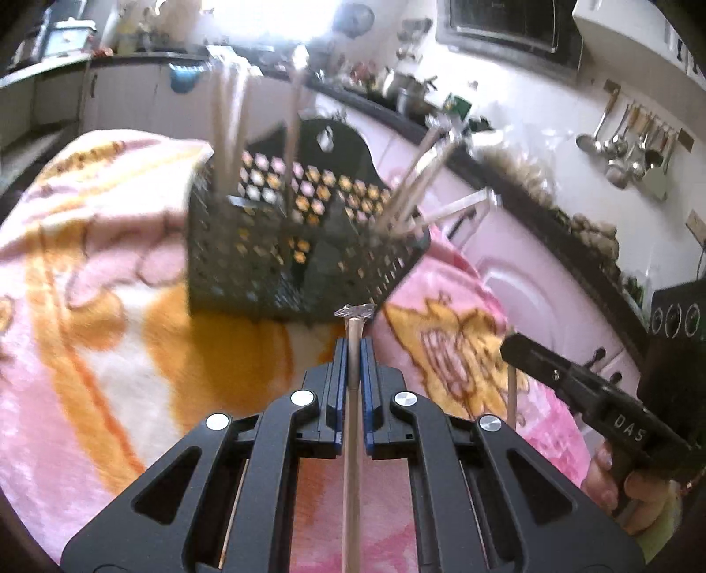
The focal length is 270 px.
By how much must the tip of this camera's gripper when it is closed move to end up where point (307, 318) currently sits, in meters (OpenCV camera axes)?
(-0.041, -0.001, 0.111)

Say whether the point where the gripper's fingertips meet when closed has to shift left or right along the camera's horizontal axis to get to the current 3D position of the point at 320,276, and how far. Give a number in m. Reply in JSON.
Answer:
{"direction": "left", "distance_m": 0.025}

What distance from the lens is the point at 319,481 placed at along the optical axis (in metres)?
0.14

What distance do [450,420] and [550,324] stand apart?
471 mm

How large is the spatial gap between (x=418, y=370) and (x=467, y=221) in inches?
16.11

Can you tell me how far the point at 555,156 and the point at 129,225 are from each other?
2.607 ft

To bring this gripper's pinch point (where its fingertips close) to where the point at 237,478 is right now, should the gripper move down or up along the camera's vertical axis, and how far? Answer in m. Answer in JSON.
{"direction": "down", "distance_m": 0.020}

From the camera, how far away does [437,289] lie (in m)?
0.39

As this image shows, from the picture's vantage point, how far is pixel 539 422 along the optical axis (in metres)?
0.26

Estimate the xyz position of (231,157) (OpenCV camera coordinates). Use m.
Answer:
(-0.092, -0.095, 0.178)

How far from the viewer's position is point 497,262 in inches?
19.61

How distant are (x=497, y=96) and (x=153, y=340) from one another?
1.44 m

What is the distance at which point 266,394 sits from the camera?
0.583 ft

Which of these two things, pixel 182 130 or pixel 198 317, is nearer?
pixel 198 317

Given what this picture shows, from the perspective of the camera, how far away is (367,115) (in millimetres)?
830

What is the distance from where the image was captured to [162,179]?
30.5 cm

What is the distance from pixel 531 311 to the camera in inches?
17.07

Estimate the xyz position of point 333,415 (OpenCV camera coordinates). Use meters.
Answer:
(-0.005, 0.038, 0.070)

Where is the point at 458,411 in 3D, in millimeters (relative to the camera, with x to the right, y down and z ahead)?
(105, 129, 235)

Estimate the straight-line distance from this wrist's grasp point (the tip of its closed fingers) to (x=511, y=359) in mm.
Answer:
93

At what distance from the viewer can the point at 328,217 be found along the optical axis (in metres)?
0.23

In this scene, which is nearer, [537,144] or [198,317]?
[198,317]

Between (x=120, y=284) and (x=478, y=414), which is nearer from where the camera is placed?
(x=120, y=284)

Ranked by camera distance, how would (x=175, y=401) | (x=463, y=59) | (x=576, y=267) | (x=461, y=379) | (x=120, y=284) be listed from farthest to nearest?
(x=463, y=59) > (x=576, y=267) > (x=461, y=379) > (x=120, y=284) > (x=175, y=401)

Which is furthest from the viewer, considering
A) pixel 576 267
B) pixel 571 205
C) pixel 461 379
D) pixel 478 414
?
pixel 571 205

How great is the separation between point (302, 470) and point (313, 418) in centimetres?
11.8
